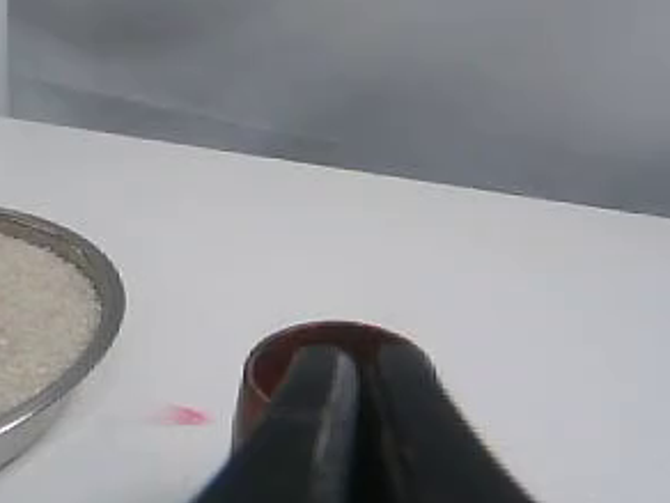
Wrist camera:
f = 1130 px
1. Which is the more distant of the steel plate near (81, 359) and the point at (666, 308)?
It would be the point at (666, 308).
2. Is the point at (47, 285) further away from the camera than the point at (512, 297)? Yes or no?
No
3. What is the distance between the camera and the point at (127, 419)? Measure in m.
0.493 meters.
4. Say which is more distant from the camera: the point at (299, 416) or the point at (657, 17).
The point at (657, 17) lies farther out.
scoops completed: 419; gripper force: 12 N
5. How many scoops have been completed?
419 scoops
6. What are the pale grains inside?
The pale grains are in a round, silver-coloured metal dish.
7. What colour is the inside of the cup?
Reddish brown
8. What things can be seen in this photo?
A metal dish of pale grains, a cup, a pink mark and the dark gripper fingers are on or over a white table.
